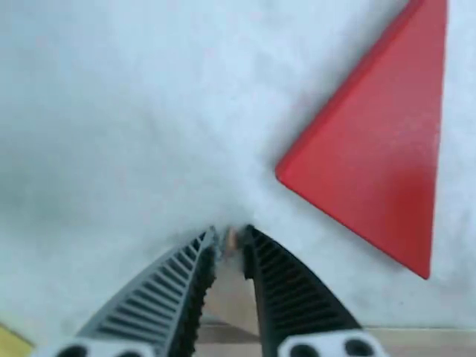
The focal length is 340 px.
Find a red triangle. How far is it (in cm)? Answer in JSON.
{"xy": [380, 149], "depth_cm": 10.4}
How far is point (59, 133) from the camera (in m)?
0.11
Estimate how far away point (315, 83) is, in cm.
10.1
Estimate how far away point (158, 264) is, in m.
0.10
